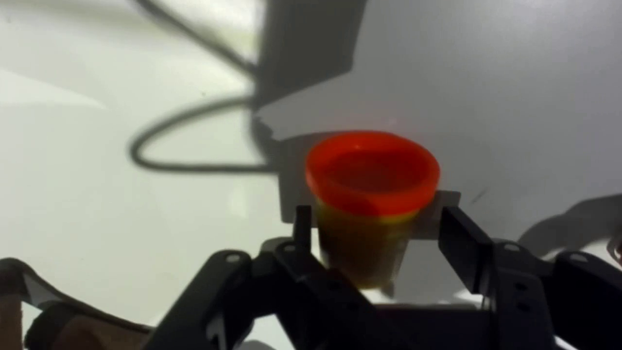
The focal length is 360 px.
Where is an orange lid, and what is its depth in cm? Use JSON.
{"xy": [372, 170], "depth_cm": 14.8}
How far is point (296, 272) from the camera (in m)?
0.106
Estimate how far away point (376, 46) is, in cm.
14.5
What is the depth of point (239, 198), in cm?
18.0
